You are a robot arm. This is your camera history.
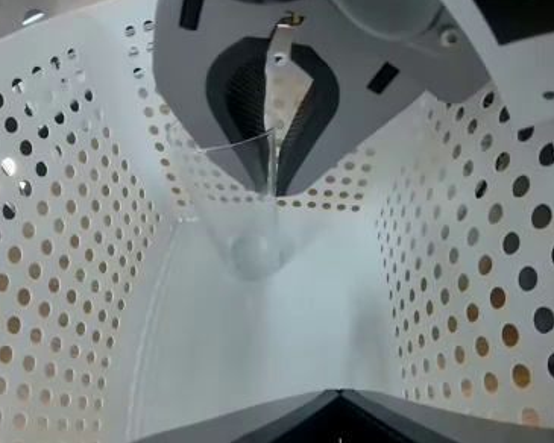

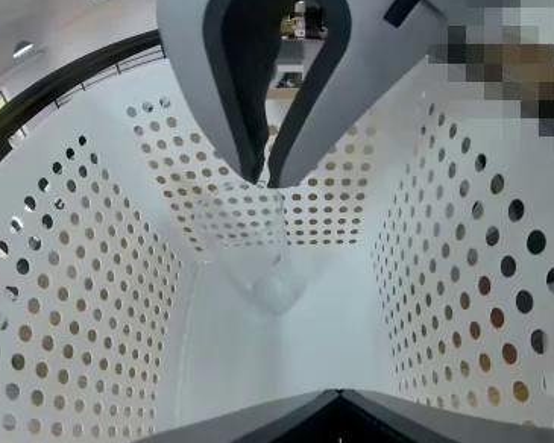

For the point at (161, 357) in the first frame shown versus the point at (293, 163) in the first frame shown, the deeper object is the point at (161, 357) in the first frame shown.
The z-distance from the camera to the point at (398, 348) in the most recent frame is 17 centimeters.
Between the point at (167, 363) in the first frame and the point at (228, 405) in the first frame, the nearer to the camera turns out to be the point at (228, 405) in the first frame.
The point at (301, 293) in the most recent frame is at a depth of 26 centimeters.
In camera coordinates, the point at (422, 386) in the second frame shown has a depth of 12 centimeters.
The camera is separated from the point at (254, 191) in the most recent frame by 20 centimeters.
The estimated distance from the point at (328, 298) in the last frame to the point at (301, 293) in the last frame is 3 centimeters.
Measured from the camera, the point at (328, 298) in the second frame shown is 24 centimeters away.
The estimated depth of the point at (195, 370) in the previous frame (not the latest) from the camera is 18 centimeters.
